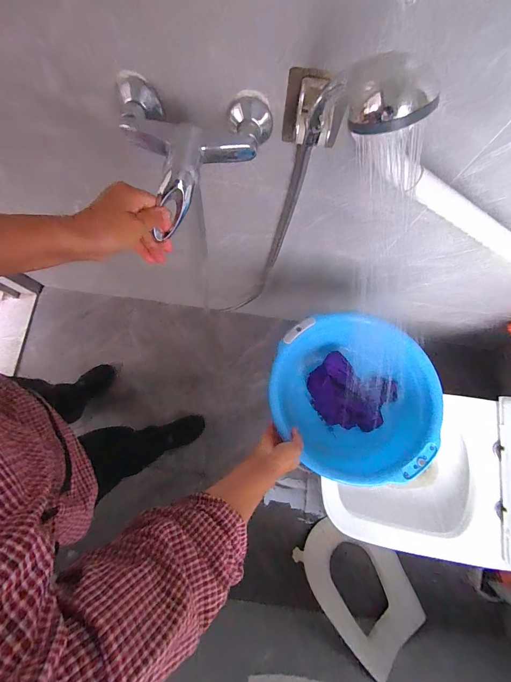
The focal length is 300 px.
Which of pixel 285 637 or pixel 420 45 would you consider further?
pixel 285 637

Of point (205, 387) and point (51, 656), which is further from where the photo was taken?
point (205, 387)

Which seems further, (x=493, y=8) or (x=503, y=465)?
(x=503, y=465)

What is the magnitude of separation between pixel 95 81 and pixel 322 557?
4.316ft

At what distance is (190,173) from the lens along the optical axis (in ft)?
1.207

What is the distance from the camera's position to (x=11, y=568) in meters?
0.174

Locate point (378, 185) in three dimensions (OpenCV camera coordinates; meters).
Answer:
(0.194, -0.246, 0.480)

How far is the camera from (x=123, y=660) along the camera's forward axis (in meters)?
0.204

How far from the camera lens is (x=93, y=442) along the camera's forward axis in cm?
95.7

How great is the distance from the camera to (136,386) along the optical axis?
3.849 ft

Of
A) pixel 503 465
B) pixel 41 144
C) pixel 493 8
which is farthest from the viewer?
pixel 503 465

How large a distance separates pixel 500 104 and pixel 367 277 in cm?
47.2

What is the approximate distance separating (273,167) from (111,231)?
301 millimetres

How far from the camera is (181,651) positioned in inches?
10.40

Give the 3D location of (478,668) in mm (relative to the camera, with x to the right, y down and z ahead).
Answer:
(596, 874, 811)

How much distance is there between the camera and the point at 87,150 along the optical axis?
51.8cm

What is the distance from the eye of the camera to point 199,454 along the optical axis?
3.724ft

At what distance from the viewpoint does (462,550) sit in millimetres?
721

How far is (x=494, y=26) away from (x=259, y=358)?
1.035 meters

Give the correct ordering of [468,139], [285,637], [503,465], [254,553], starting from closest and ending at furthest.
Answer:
[468,139], [503,465], [285,637], [254,553]

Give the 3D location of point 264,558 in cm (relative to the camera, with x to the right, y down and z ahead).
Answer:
(3.3, 77.0, 107.7)

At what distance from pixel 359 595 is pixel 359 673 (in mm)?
195

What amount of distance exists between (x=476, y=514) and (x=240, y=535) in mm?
736
